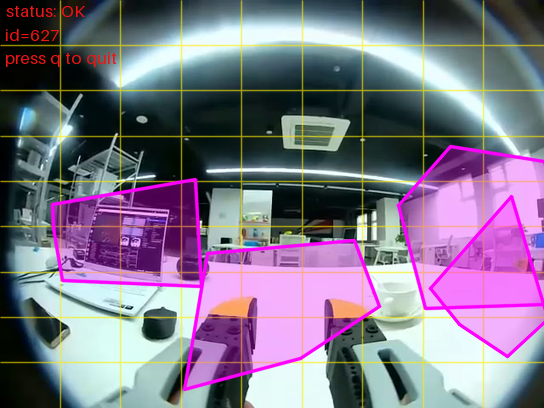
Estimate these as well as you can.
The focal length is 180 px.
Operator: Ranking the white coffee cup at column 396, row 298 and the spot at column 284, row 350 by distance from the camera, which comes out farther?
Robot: white coffee cup at column 396, row 298
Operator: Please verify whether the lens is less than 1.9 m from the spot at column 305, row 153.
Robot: No.
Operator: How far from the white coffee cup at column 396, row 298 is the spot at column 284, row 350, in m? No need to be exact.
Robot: 0.2
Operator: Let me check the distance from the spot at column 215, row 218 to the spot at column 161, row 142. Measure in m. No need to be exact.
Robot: 3.1
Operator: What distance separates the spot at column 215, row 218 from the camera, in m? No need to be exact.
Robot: 5.4
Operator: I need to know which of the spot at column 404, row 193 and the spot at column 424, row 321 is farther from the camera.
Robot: spot at column 404, row 193
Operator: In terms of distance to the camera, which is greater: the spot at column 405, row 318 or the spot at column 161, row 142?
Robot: spot at column 161, row 142
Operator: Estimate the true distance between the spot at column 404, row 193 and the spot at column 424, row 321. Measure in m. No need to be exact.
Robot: 6.3
